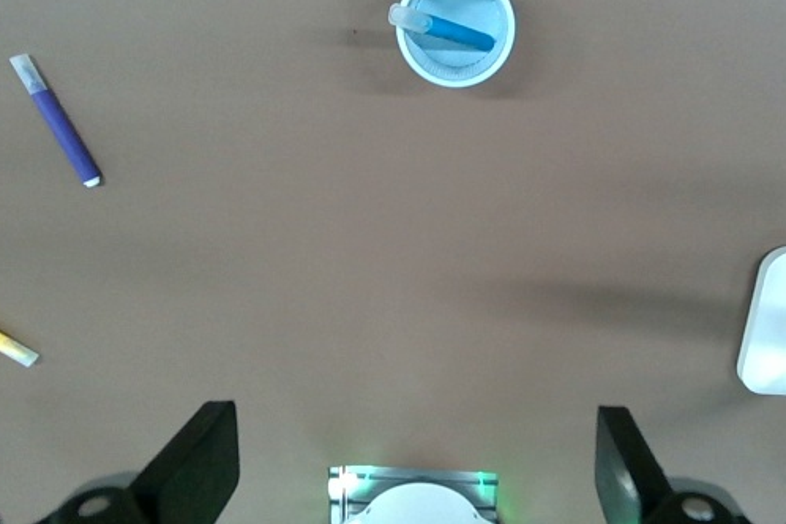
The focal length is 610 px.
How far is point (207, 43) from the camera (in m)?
0.562
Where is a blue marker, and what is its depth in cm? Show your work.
Location: (57, 120)
Edge pixels: (18, 55), (96, 185)
Apparent size = √((96 − 18)² + (185 − 55)²) = 152 px
Physical size ≈ 13.5 cm
Depth = focal length × physical size ÷ apparent size = 610 × 13.5 ÷ 152 = 54.2 cm
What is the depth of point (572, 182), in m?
0.604
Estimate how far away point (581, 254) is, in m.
0.627
